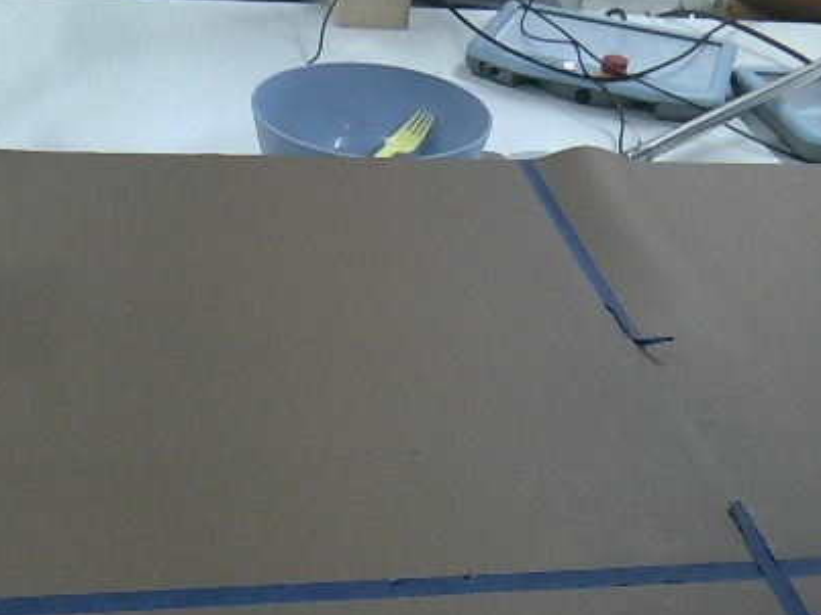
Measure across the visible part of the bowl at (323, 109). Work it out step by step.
Real size ≈ 19.6 cm
Edge pixels: (251, 107), (488, 113)
Apparent size = sqrt((488 - 251)^2 + (113 - 107)^2) = 237 px
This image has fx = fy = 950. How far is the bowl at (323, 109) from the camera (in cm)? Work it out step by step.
Depth = focal length * real size / apparent size = 950 * 19.6 / 237 = 78.6 cm
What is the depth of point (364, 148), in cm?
83.7
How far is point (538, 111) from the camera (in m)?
1.036
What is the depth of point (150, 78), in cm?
102.5
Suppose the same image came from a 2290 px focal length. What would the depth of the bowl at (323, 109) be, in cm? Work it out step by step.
Depth = focal length * real size / apparent size = 2290 * 19.6 / 237 = 189.4 cm
